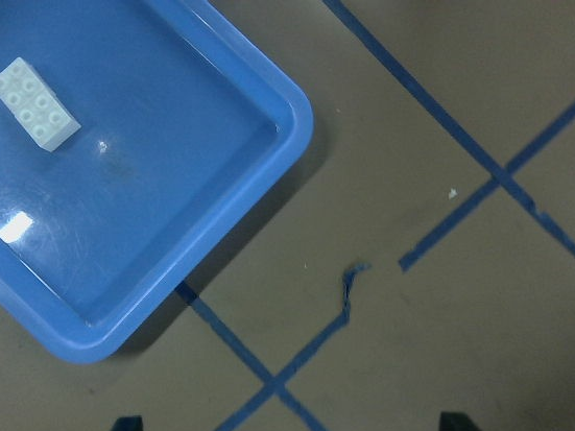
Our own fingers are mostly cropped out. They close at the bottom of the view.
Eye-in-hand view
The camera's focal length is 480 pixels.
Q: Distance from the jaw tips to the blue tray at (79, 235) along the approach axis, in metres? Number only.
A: 0.229
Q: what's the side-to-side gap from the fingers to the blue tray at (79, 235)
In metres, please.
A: left: 0.150
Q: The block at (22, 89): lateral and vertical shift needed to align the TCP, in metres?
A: left: 0.188, up: 0.161
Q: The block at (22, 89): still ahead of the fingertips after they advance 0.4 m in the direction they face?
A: no
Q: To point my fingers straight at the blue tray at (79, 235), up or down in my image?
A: up
